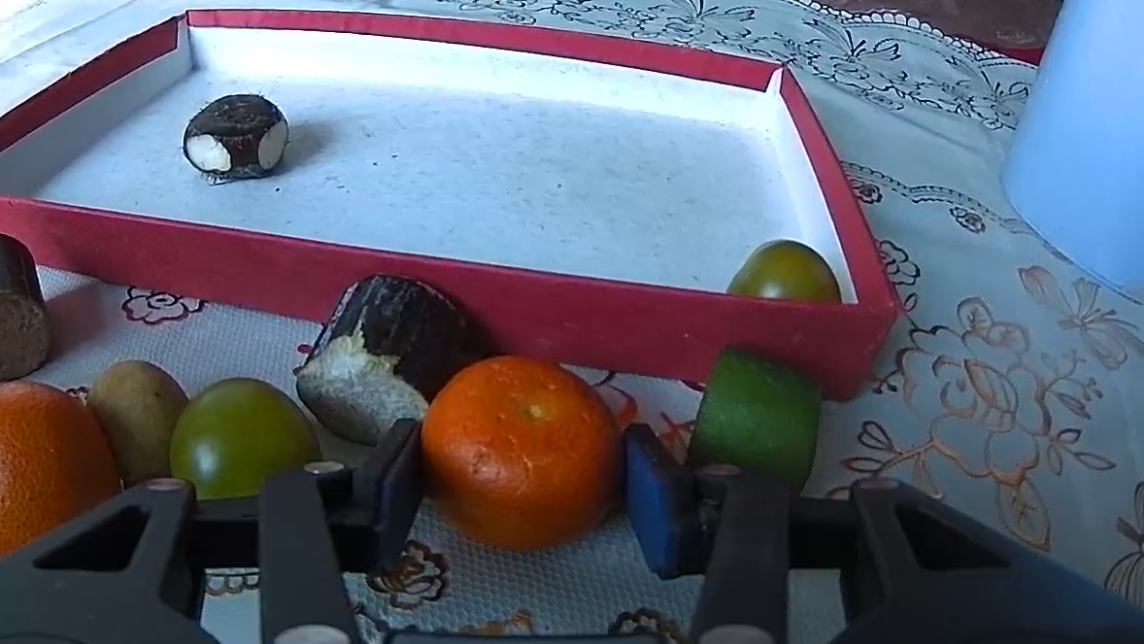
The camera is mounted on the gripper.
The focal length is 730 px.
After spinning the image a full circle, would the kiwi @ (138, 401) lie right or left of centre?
left

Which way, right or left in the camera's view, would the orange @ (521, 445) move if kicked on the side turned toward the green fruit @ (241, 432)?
right

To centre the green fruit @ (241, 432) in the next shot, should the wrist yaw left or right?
left

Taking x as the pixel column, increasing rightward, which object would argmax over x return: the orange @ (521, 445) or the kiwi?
the orange

